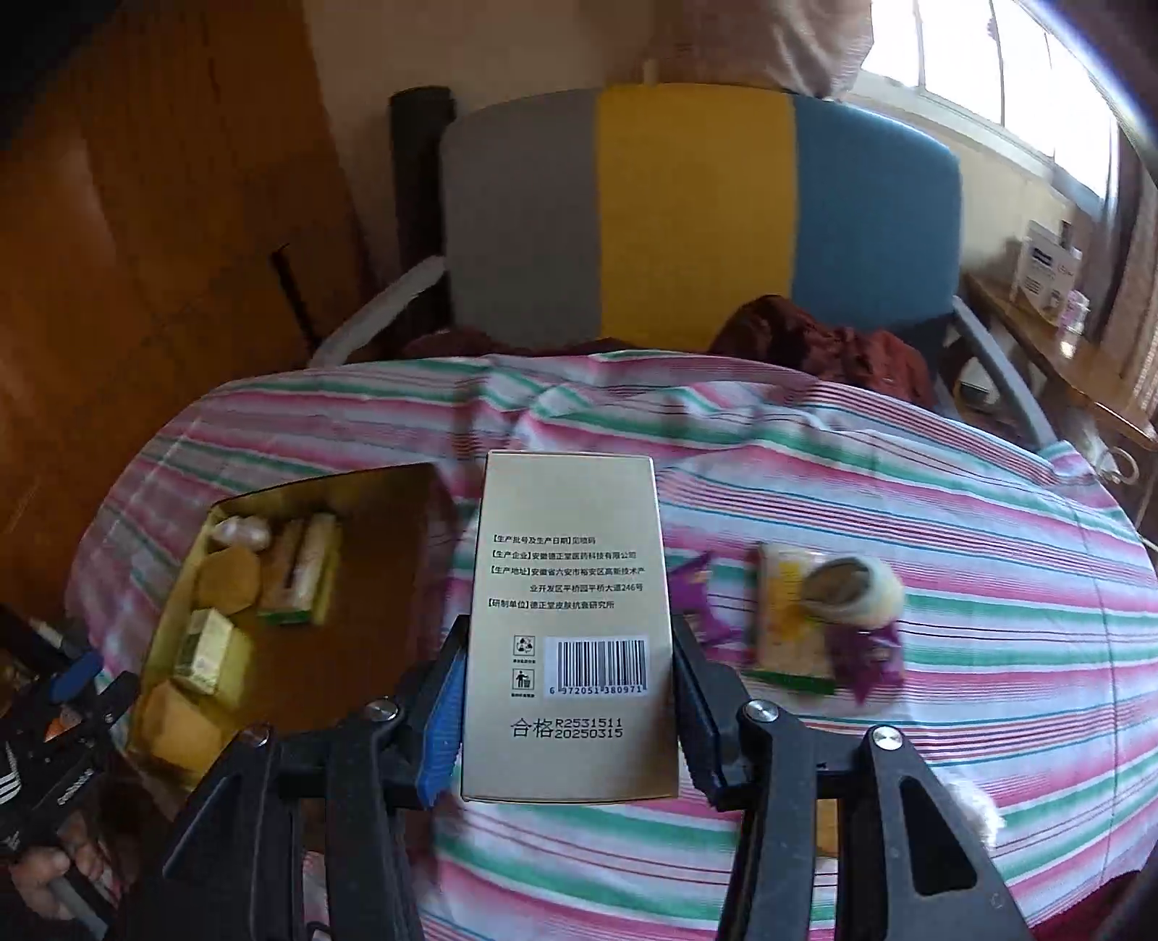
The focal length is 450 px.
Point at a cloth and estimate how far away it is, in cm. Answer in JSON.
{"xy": [941, 507], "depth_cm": 30.8}
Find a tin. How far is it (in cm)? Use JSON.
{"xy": [217, 510], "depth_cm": 35.0}
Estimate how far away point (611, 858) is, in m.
0.188
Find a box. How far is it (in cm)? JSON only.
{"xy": [568, 630], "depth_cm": 10.4}
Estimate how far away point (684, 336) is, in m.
0.848
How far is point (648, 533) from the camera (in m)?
0.118
